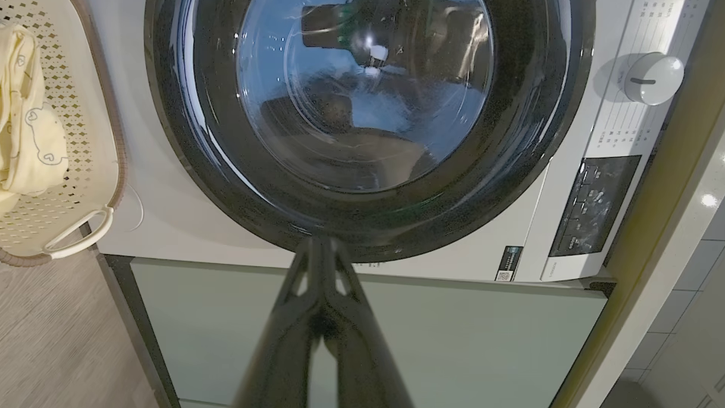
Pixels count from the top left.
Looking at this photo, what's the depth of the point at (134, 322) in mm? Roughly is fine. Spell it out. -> Seven hundred thirty-six millimetres.
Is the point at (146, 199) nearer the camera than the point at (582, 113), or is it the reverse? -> The point at (582, 113).
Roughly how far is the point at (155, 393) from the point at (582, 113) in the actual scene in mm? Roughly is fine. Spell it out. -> One thousand forty-six millimetres.
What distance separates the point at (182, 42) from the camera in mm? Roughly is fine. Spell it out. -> Three hundred ninety-seven millimetres.
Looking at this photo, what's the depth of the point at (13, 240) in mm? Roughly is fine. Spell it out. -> Three hundred sixty-seven millimetres.
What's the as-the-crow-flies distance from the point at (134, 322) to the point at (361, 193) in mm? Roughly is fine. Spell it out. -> Five hundred ninety-five millimetres.
